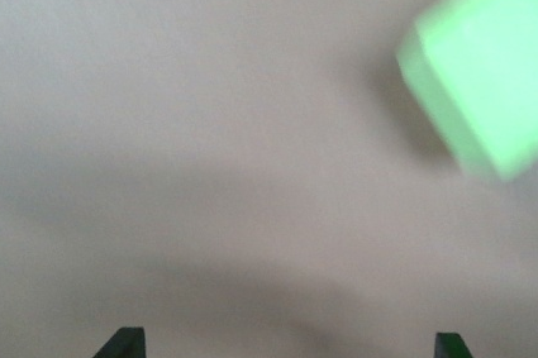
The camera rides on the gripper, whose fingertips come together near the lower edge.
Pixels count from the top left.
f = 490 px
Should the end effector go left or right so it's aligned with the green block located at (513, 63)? right
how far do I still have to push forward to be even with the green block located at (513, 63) 2.2 centimetres
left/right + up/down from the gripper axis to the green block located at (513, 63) right by 8.0 centimetres / up by 10.0 centimetres
